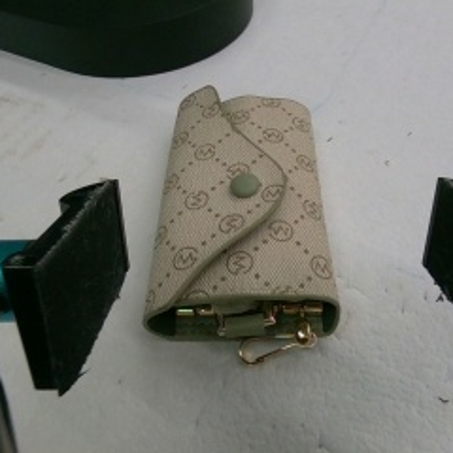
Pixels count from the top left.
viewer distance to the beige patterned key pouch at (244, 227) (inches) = 5
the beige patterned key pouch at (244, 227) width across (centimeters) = 6
